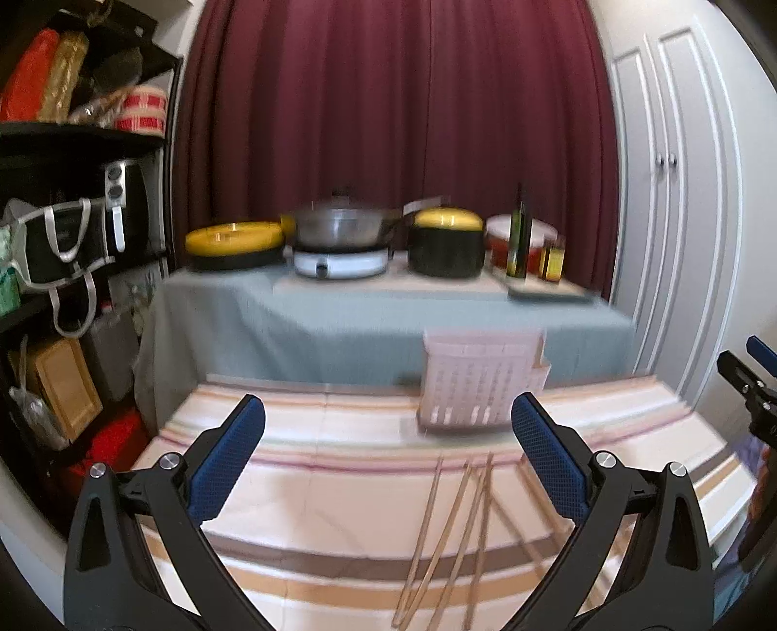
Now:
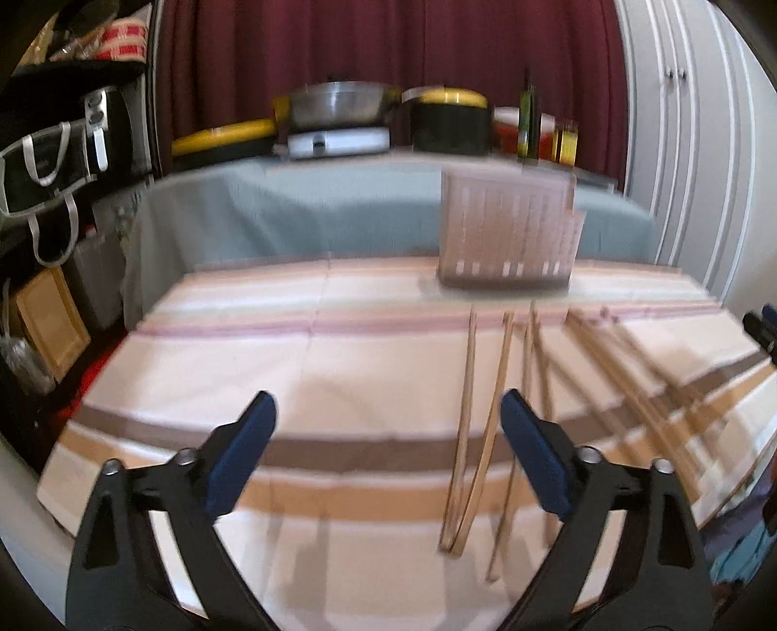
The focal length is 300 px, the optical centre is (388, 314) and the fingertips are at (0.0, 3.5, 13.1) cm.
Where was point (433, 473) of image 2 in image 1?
[393, 581]
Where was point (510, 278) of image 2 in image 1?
[476, 424]
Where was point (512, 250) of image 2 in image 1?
[480, 400]
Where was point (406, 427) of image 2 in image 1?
[377, 551]
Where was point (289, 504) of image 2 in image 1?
[296, 593]
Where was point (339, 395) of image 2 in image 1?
[331, 523]
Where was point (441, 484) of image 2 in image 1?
[397, 588]
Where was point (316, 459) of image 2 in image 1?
[314, 567]
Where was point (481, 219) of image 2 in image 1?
[454, 377]
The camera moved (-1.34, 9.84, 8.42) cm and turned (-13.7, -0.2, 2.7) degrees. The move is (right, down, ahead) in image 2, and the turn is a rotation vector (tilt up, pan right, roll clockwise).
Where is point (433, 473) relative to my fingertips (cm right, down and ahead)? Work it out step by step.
In image 1: (393, 581)
Lens distortion: large, but it mostly cancels out here
Without the rotation = (393, 581) rotated by (13.7, 0.2, -2.7) degrees = (402, 473)
Shift in x = 402 - 433 = -31 px
Pixels from centre = 402 - 388 = 14 px
Depth = (focal length · move right - pixels from centre · move ahead) / shift = (300 · (-1.34) - 14 · 8.42) / (-31) = (-402 - 117.88) / (-31) = -519.88 / (-31) = 16.8 cm
Right of the camera ≈ 2.8 cm
Down from the camera ≈ 10.0 cm
Offset = (right, down, depth) - fingertips = (2.8, 10.0, 16.8) - (0.0, 3.5, 13.1) = (2.8, 6.5, 3.7) cm
If I closed now, would that point be between the fingertips? no
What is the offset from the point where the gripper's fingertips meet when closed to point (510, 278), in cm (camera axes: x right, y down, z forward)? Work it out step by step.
In image 1: (476, 424)
Lens distortion: too large to triangulate
Depth ≈ 34.1 cm
Right of the camera ≈ 14.7 cm
Down from the camera ≈ -4.4 cm
Offset = (right, down, depth) - fingertips = (14.7, -4.4, 34.1) - (0.0, 3.5, 13.1) = (14.7, -7.9, 21.0) cm
If I closed now, would that point be between the fingertips? no
